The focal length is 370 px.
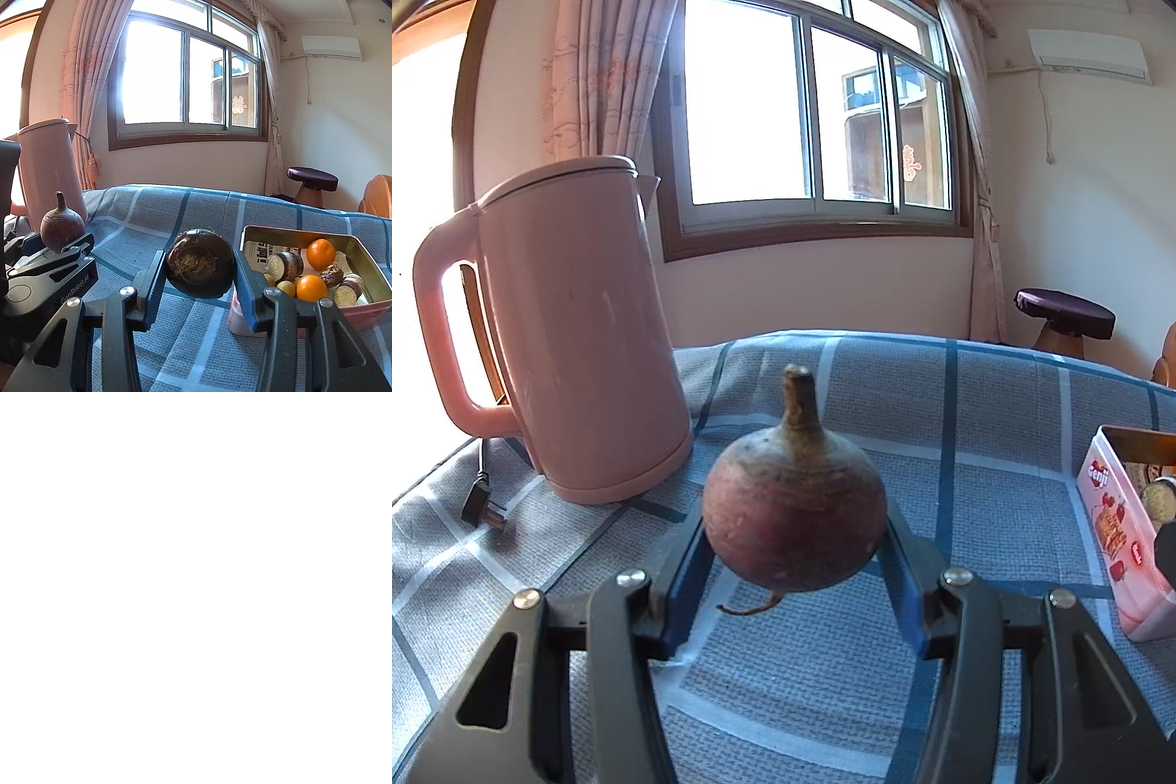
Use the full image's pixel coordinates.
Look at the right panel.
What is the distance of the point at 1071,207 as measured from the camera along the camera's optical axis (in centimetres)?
155.1

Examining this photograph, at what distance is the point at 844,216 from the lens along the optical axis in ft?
4.448

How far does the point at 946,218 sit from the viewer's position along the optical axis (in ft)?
5.952

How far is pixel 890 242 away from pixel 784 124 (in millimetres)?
692

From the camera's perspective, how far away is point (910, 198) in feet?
5.434

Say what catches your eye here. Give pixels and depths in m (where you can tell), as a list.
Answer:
- tall pink kettle (576,368): 0.207 m
- tin (1112,532)
- reddish round beet (796,519): 0.081 m

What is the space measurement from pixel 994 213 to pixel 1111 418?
7.887ft

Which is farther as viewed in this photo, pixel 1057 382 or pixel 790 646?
pixel 1057 382

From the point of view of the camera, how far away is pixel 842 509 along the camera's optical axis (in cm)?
8.3

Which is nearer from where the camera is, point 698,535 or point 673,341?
point 698,535

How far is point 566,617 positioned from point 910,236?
5.944 ft

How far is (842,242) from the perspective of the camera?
132.6cm

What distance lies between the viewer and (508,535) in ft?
0.656

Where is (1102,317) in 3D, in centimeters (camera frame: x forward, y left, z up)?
(130.8, -158.4, 40.5)

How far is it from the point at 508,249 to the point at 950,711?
10.56 inches

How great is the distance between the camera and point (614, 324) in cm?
21.9

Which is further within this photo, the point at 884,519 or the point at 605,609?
the point at 884,519

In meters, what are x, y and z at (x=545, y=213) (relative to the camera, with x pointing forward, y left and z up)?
(0.163, 0.139, 0.106)
